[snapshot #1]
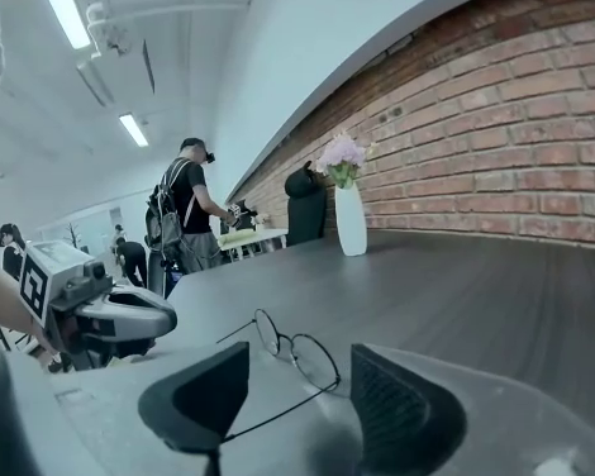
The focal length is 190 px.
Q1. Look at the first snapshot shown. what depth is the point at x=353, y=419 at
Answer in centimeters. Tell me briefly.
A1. The point at x=353, y=419 is at a depth of 10.2 centimetres.

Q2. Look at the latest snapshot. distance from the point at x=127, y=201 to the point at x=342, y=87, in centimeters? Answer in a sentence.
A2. The point at x=342, y=87 lies at a distance from the point at x=127, y=201 of about 493.0 centimetres.

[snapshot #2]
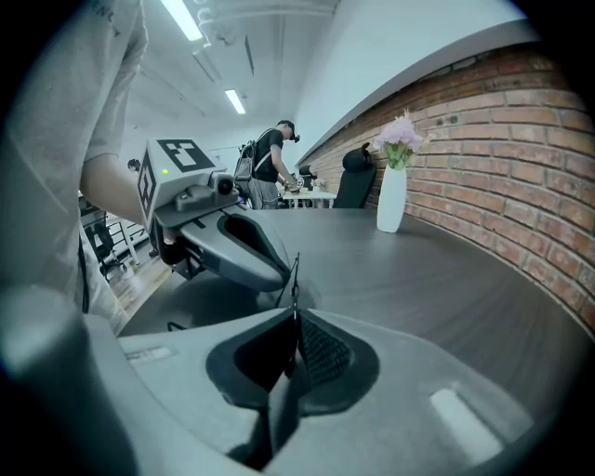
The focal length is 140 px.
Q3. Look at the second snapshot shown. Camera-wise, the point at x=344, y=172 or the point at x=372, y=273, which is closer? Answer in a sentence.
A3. Between the point at x=344, y=172 and the point at x=372, y=273, the lens is nearest to the point at x=372, y=273.

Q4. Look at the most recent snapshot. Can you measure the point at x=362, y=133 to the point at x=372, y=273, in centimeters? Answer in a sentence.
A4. The point at x=362, y=133 and the point at x=372, y=273 sit about 121.4 centimetres from each other.

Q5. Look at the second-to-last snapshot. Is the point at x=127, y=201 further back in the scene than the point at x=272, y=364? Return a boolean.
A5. True

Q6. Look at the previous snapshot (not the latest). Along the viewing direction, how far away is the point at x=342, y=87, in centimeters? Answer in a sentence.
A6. The range from the camera to the point at x=342, y=87 is 78.4 centimetres.

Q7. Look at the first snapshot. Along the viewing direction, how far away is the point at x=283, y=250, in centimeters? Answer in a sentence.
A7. The point at x=283, y=250 appears at a camera distance of 75.0 centimetres.

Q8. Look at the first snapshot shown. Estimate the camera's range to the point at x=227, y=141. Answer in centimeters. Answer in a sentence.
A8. The distance from the camera to the point at x=227, y=141 is 251.6 centimetres.

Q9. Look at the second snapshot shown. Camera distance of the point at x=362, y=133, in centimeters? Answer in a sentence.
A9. The distance from the camera to the point at x=362, y=133 is 92.1 centimetres.

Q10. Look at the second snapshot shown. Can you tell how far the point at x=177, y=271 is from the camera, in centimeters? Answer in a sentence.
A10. Measured from the camera, the point at x=177, y=271 is 15.1 centimetres away.

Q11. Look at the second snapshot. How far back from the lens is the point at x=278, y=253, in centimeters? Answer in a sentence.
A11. Seen from the camera, the point at x=278, y=253 lies at a depth of 14.0 centimetres.

